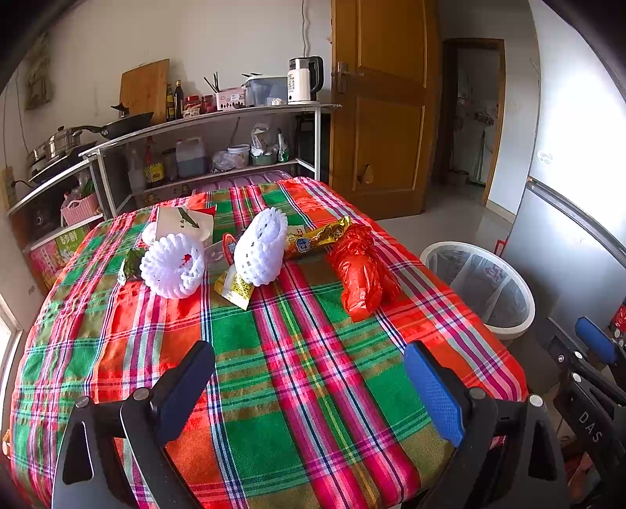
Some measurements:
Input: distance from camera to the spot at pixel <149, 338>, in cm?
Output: I'd say 19.1 cm.
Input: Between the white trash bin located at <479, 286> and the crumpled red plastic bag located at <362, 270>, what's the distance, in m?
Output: About 0.390 m.
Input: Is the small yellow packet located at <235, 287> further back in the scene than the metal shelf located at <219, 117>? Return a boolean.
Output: False
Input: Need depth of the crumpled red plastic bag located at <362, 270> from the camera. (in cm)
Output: It's 21.2 cm away.
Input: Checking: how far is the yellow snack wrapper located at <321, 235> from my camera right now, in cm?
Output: Looks like 28.8 cm.
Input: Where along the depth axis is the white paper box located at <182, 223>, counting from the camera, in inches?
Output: Roughly 10.7 in.
